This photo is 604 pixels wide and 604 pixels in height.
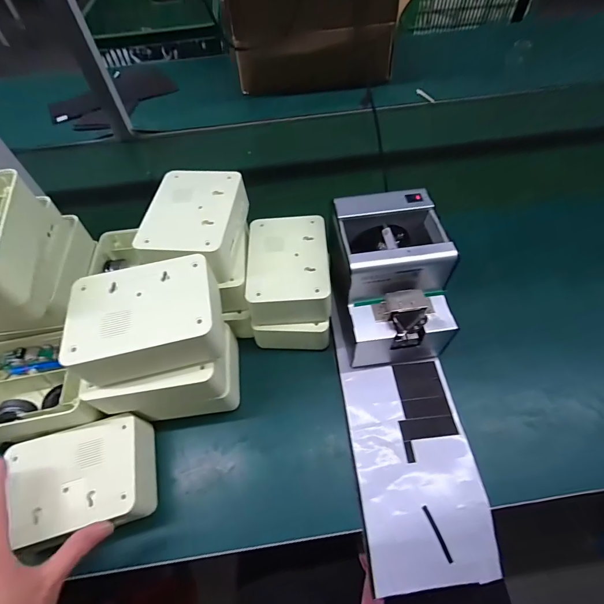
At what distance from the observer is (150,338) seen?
1.016 feet

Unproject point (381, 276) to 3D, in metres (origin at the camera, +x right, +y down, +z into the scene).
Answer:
(0.092, -0.029, 0.390)

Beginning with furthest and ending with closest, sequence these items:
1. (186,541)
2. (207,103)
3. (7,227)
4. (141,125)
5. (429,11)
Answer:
(429,11)
(207,103)
(141,125)
(186,541)
(7,227)

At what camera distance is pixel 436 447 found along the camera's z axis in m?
0.422

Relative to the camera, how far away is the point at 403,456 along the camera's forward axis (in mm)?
397

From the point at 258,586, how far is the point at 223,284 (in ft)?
1.350

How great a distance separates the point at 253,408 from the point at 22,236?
0.311m

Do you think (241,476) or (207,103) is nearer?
(241,476)

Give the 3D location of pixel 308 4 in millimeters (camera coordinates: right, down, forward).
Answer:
(14, -699, 793)

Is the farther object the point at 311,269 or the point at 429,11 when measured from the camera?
the point at 429,11

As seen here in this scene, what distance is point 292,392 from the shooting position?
445 mm

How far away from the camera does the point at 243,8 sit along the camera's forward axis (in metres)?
0.776

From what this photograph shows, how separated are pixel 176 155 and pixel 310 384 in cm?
69.6

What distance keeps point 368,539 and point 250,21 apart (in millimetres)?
1035

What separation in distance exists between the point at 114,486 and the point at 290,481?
187mm

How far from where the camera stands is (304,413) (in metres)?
0.433

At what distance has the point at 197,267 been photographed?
0.353 m

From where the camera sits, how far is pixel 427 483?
0.375 m

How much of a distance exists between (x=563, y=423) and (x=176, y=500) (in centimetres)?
46.9

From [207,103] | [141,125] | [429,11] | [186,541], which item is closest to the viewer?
[186,541]

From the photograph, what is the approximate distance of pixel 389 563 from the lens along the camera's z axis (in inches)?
13.90

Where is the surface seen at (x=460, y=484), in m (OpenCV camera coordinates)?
(0.178, 0.205, 0.378)
